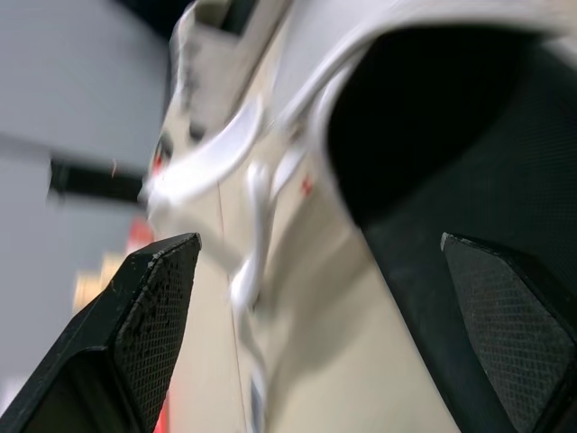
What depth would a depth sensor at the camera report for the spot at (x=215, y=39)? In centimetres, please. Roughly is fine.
34 centimeters.
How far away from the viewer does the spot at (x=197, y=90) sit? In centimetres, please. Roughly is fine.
38 centimeters.
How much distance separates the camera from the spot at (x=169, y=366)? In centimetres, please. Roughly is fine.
7 centimeters.
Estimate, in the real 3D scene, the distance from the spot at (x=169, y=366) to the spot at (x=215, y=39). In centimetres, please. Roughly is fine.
33 centimeters.
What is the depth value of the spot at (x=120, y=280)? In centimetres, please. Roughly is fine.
7 centimeters.
